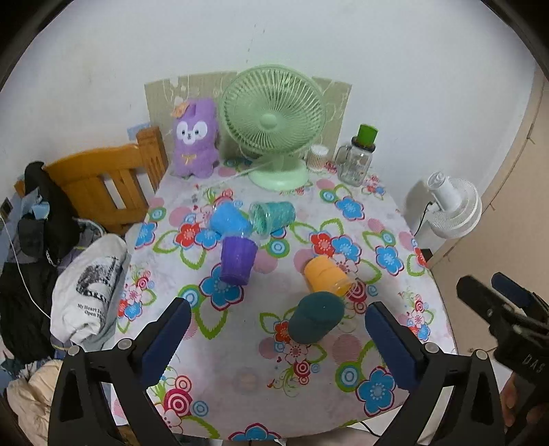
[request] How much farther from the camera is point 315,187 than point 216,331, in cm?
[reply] 25.4 centimeters
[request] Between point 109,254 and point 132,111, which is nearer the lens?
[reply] Point 132,111
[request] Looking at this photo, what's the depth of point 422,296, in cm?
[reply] 39.0 centimeters
